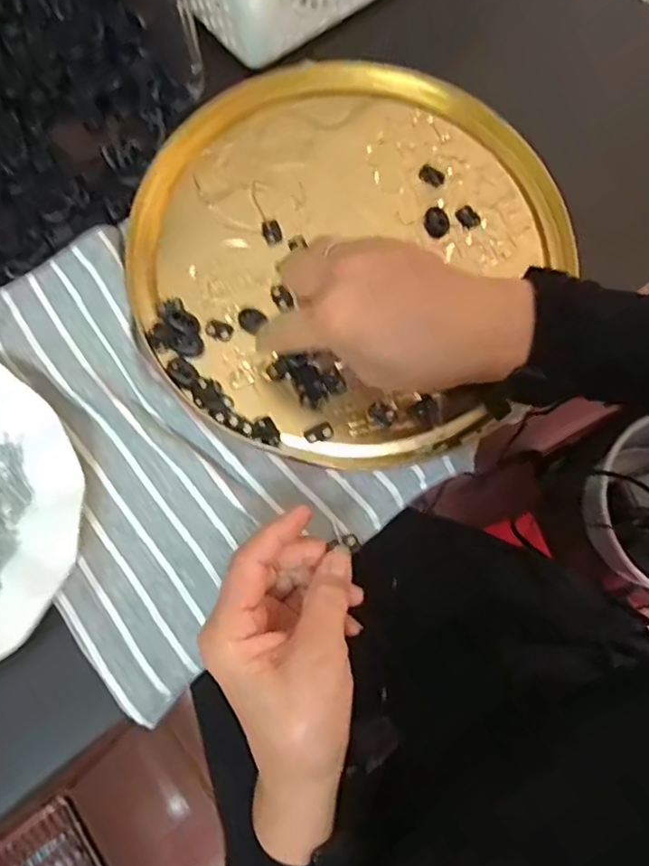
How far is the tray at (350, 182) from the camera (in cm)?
42.8
